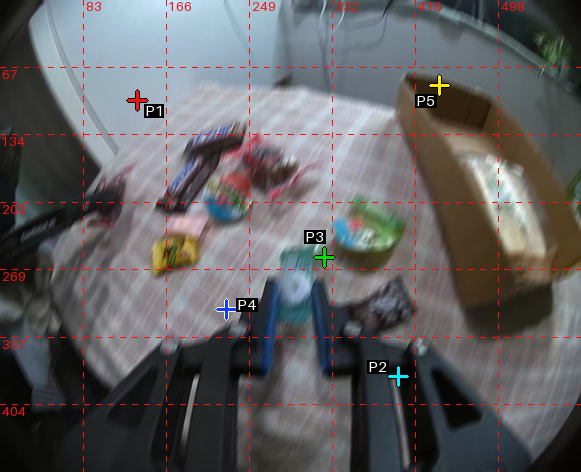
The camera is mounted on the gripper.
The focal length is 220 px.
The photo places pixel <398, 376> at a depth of 6.2 centimetres.
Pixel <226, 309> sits 14.3 centimetres from the camera.
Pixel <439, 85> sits 19.7 centimetres from the camera.
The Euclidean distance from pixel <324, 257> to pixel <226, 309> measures 7.9 centimetres.
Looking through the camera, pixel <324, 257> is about 15.9 centimetres away.
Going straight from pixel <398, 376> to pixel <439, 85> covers 31.5 centimetres.
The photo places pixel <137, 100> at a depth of 28.3 centimetres.
